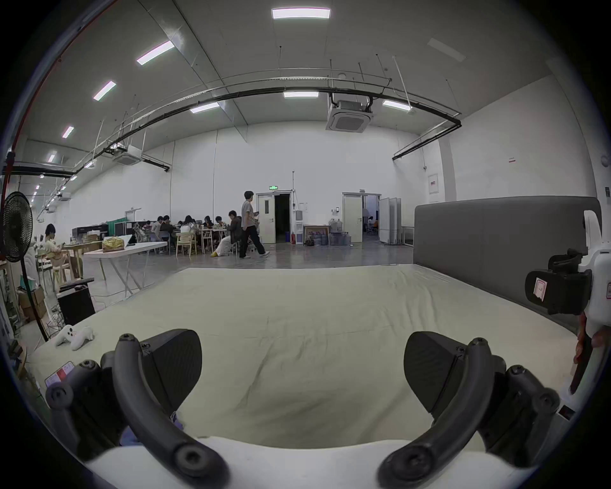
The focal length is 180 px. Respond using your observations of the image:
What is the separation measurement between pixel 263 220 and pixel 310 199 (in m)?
2.075

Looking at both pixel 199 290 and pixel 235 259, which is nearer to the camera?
pixel 199 290

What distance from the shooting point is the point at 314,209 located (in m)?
7.320

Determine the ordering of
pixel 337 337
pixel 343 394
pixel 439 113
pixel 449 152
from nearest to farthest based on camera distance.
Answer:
1. pixel 343 394
2. pixel 337 337
3. pixel 439 113
4. pixel 449 152

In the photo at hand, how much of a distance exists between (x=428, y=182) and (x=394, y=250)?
14.867ft

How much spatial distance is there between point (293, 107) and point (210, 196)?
16.418 feet

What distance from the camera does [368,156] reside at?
23.258 ft

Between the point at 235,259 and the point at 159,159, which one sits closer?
the point at 235,259

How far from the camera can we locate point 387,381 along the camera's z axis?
30.8 centimetres

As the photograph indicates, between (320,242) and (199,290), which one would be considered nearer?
(199,290)

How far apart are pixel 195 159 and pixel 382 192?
337.59 inches

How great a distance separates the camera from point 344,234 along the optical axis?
6643 mm

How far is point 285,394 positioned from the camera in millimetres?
296

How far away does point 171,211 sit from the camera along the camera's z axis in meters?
6.865

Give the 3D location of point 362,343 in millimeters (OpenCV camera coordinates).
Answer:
(168, 290, 465)

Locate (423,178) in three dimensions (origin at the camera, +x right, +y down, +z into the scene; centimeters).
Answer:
(578.5, -327.8, 730.0)

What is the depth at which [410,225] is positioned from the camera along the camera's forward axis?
753.3cm

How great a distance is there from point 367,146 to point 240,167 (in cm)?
562.5

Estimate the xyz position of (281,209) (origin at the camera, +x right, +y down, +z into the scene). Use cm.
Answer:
(-102.8, -153.5, 754.4)

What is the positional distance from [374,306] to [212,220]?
25.686 ft

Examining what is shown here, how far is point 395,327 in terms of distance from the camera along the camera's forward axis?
53.0 centimetres

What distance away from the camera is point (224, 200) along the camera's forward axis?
23.129 feet

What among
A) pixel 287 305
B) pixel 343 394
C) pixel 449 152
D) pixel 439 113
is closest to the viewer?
pixel 343 394
